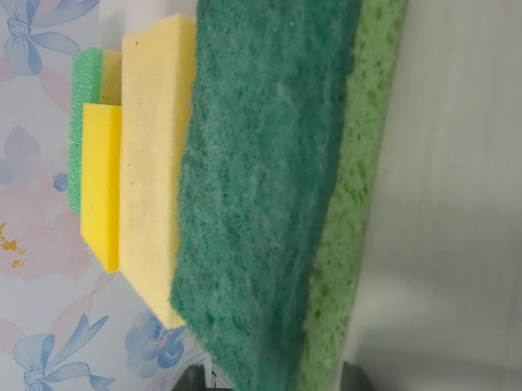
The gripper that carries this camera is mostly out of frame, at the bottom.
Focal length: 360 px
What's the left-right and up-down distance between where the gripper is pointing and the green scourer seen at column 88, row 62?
Left 12.2 centimeters and up 4.2 centimeters
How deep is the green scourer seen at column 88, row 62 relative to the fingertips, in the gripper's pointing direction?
19.6 centimeters
